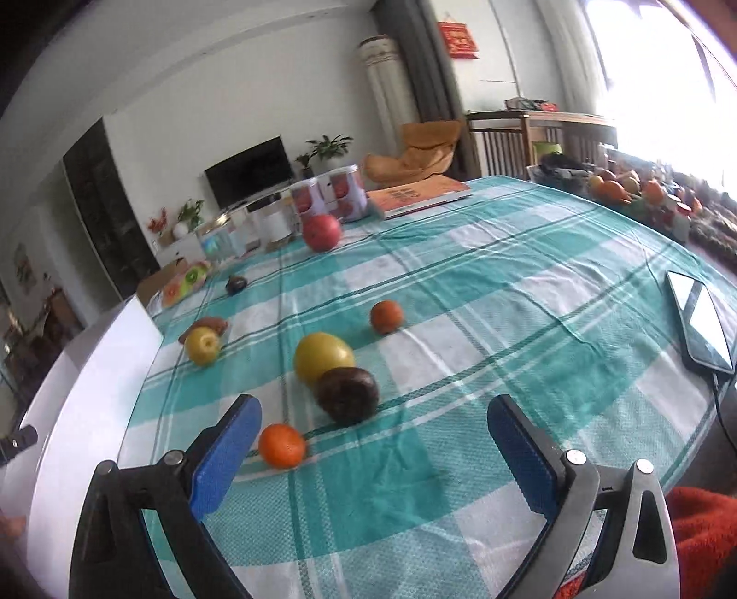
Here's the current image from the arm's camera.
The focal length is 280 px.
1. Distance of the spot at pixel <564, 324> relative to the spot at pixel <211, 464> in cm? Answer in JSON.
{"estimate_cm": 27.1}
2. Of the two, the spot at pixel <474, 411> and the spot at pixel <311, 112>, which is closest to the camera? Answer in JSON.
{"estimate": "spot at pixel <474, 411>"}
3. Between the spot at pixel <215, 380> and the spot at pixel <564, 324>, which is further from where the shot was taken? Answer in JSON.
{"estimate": "spot at pixel <215, 380>"}
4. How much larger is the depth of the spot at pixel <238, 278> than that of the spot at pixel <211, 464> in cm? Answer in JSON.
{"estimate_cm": 38.9}
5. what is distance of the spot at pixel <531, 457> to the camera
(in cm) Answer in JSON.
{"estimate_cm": 6.9}
